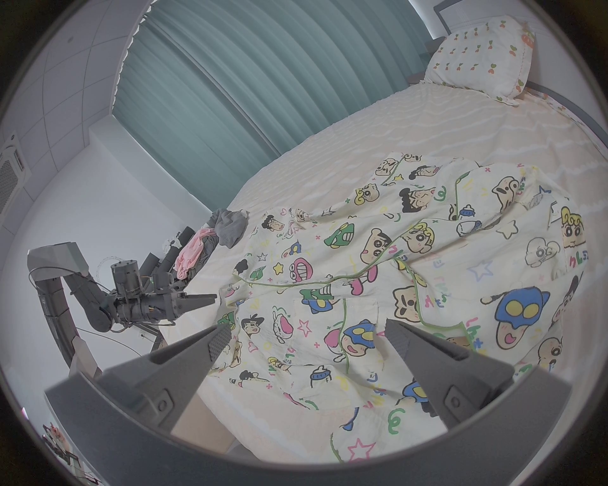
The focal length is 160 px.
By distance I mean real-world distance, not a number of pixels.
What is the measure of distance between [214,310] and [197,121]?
198.8 centimetres

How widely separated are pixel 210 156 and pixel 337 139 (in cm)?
174.0

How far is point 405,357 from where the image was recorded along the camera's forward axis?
0.069 meters

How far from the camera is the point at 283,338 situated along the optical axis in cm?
20.5

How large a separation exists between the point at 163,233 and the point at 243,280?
8.717ft

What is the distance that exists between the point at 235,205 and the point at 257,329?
103.3 centimetres

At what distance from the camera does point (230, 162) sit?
170.4 cm

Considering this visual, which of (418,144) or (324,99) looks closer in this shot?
(418,144)

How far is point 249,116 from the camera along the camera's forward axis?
4.106ft

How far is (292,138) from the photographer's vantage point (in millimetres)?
1371

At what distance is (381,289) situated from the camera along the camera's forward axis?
15.3 centimetres

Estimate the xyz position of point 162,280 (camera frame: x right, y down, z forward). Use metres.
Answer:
(-0.278, 0.074, 0.257)

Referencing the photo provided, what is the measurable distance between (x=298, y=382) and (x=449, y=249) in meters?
0.209

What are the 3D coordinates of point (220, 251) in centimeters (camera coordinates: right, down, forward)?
(-35.5, 3.4, 65.2)

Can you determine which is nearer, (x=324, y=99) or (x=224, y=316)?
(x=224, y=316)

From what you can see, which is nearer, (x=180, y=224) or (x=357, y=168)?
(x=357, y=168)

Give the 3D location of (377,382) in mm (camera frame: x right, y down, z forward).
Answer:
(66, 124, 111)

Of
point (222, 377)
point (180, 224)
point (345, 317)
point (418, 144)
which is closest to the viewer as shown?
point (345, 317)

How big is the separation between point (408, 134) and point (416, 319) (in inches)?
16.56

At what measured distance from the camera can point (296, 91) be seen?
103.0 centimetres

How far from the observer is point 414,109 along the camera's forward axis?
393 mm

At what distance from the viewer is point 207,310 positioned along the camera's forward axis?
1.311 ft

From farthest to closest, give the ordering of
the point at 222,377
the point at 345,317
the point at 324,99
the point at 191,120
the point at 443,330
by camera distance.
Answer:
1. the point at 191,120
2. the point at 324,99
3. the point at 222,377
4. the point at 345,317
5. the point at 443,330
